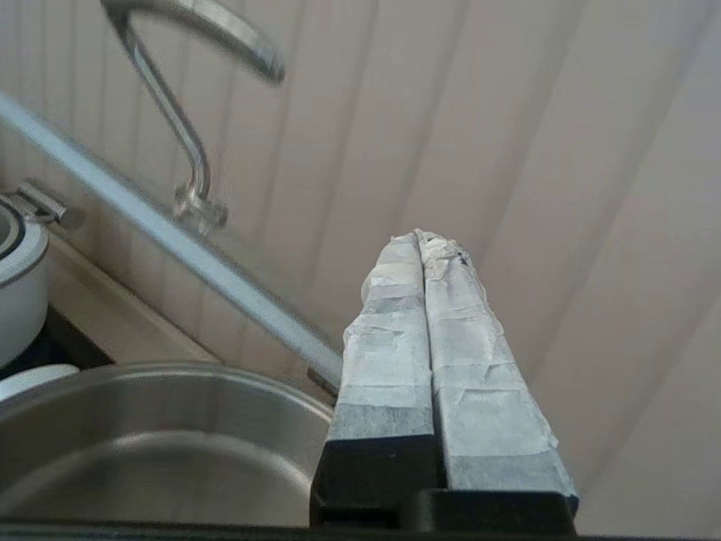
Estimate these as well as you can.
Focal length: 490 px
Operator: How far does the surface at <457, 228> lie from the point of view of this shot? Use centimeters.
Robot: 36.7 cm
Operator: In three-dimensional space, how far apart are the surface at <59, 487> and the surface at <440, 146>? Use centimeters.
Robot: 39.2 cm
Operator: i need the depth for the surface at <59, 487>
Use centimeters.
Robot: 37.7 cm
Operator: please estimate depth for the surface at <440, 146>
Use centimeters.
Robot: 36.1 cm
Operator: Can you estimate how far the surface at <336, 58> is from the surface at <568, 218>? Use centimeters.
Robot: 22.4 cm
Operator: What depth would a depth sensor at the camera report for the surface at <130, 165>? Use centimeters.
Robot: 58.3 cm
